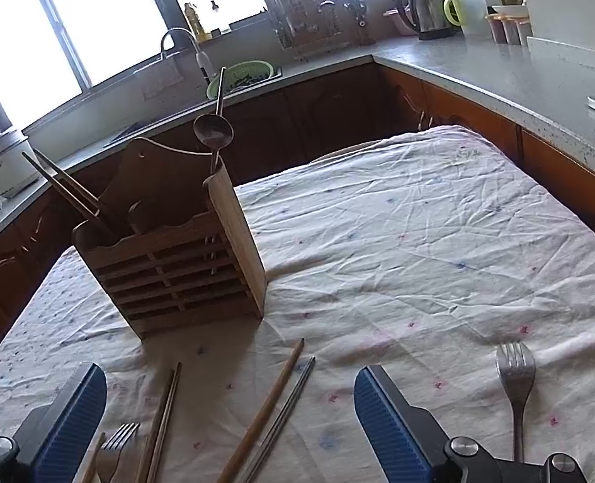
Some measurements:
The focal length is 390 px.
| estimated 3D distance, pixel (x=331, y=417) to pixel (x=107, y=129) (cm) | 212 |
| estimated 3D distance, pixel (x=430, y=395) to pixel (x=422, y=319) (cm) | 7 |
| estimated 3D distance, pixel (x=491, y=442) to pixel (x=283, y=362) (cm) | 17 |
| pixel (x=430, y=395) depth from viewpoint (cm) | 24 |
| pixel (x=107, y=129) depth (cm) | 191 |
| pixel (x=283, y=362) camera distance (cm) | 30 |
